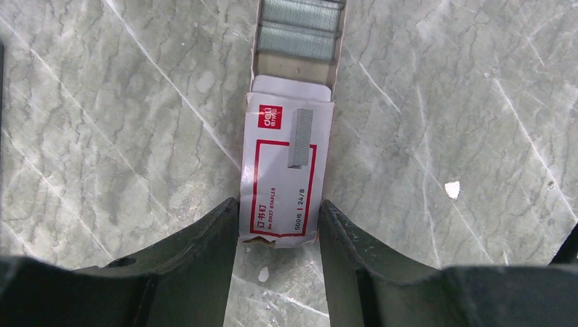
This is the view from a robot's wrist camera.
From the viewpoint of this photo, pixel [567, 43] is 6.1 inches away.
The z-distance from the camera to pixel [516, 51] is 6.0 inches.
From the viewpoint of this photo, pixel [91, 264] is 6.0 inches away.
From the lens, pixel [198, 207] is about 6.0 inches away.
